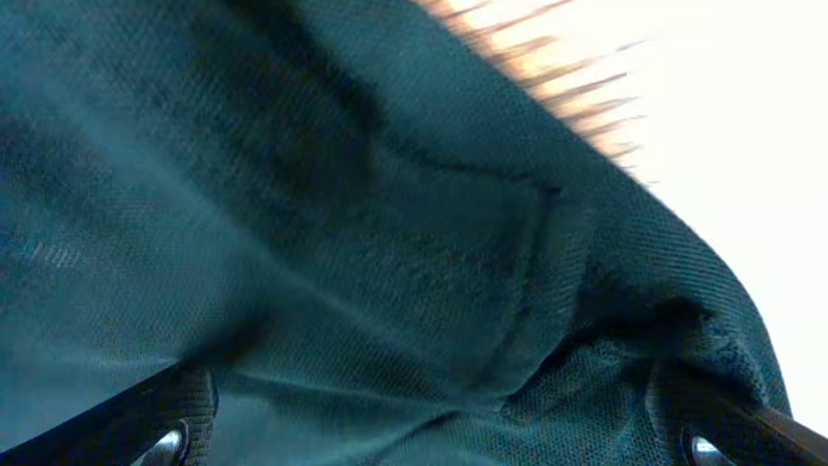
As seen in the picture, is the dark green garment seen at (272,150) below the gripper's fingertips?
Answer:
No
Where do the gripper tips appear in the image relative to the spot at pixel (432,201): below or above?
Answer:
Below
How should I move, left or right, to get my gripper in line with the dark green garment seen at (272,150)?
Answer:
Left!
